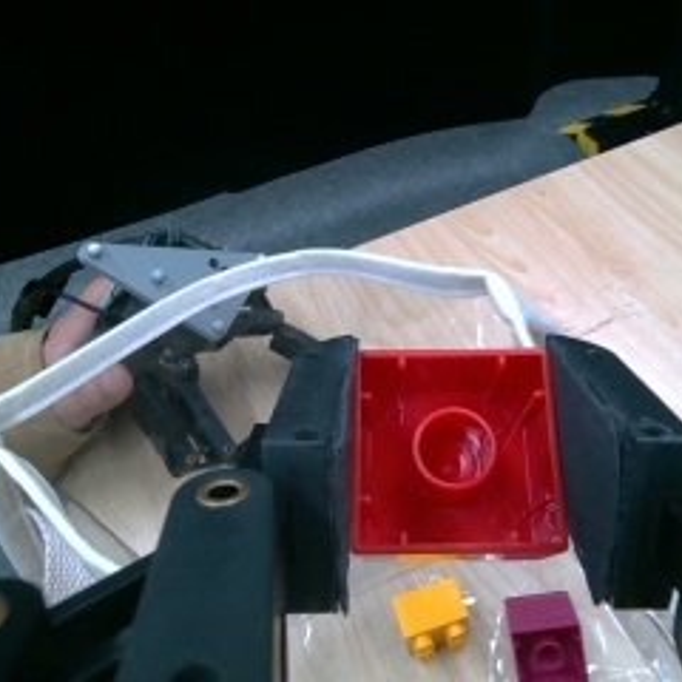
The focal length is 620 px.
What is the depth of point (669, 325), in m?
0.414
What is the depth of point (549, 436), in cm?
9.4
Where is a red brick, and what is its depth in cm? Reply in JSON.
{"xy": [456, 450], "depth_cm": 9.9}
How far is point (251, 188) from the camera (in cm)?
146.0
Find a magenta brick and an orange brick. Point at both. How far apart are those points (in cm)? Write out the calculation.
Magenta brick: at (544, 632), depth ≈ 27.6 cm
Orange brick: at (430, 620), depth ≈ 28.0 cm
Gap across the image ≈ 5.1 cm
Depth gap = 28.0 - 27.6 = 0.4 cm
Straight-line distance = sqrt(gap across the image^2 + depth gap^2) = sqrt(5.1^2 + 0.4^2) = 5.1 cm
